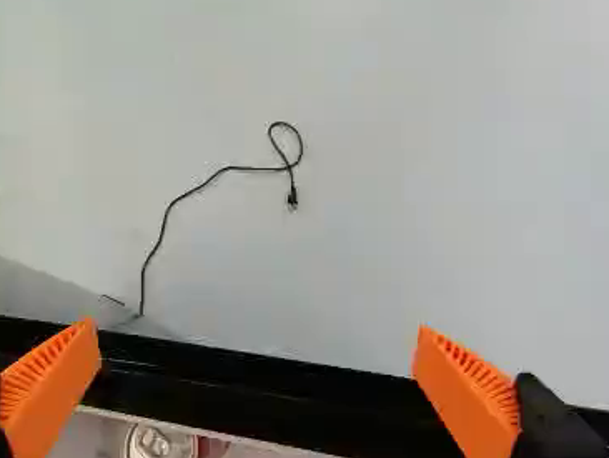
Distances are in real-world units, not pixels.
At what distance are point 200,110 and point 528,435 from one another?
128.9cm

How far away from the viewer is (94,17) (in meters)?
1.45

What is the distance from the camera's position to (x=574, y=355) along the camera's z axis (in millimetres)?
985

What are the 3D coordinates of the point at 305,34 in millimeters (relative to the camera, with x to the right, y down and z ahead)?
(-1, -640, 1352)

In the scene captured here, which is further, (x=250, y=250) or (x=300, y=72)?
(x=300, y=72)

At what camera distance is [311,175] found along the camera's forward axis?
1.17 meters

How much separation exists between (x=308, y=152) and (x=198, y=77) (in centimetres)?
47.2

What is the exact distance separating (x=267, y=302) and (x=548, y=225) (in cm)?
75.0

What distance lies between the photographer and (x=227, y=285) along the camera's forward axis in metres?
1.06

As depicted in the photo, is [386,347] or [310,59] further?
[310,59]

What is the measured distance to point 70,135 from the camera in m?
1.26

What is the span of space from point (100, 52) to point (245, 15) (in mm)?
534

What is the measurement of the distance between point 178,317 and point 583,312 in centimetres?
100.5

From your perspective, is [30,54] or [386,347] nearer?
[386,347]

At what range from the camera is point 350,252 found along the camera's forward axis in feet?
3.56

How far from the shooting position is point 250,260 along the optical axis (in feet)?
3.56

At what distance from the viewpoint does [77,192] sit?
1185mm

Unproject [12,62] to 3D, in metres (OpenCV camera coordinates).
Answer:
(-1.089, -0.624, 1.399)

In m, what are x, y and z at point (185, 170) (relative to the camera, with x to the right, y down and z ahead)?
(-0.362, -0.176, 1.191)

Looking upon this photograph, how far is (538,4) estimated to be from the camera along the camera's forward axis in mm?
1343

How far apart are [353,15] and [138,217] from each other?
956 mm
